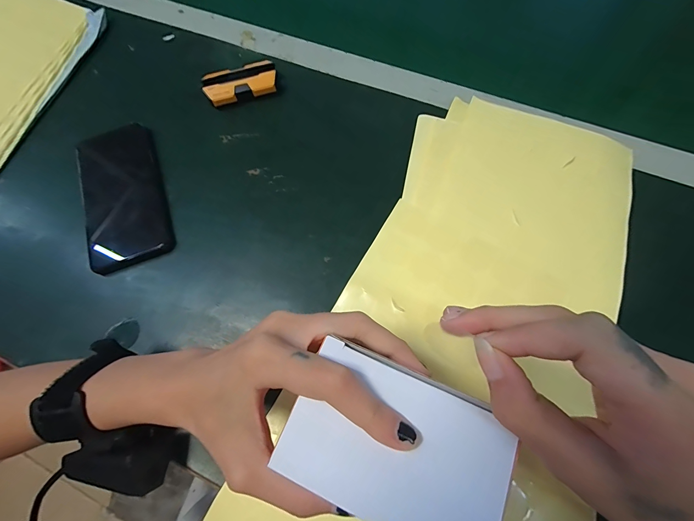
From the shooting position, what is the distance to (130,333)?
0.274 m

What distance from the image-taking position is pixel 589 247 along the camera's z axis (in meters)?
0.272

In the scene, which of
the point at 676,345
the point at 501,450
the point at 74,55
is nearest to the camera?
the point at 501,450

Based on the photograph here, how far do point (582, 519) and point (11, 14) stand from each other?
76.7 centimetres

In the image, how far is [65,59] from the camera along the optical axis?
38.4cm

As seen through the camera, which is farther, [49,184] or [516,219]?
[49,184]

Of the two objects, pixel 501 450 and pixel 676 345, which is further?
pixel 676 345

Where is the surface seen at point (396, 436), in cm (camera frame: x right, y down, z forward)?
(2.1, 7.3, 13.3)

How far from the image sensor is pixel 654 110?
2.184ft

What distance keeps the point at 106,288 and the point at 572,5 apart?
96.6 cm

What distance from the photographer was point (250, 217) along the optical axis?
307mm

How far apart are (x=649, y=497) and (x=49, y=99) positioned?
584 mm

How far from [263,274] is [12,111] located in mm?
354

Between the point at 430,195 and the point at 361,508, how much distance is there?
0.804 ft

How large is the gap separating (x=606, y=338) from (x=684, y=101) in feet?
2.845

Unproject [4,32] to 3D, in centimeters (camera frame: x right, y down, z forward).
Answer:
(-41.2, -27.4, 38.1)

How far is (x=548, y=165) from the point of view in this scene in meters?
0.302

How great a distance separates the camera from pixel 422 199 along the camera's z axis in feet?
0.976

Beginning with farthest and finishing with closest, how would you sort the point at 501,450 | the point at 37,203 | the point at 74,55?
the point at 74,55 > the point at 37,203 > the point at 501,450

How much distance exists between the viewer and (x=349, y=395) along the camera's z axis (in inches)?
5.21

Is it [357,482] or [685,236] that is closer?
[357,482]

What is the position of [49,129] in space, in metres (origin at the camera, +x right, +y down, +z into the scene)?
(-0.332, -0.146, 0.353)

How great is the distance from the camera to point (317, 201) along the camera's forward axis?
31.2cm
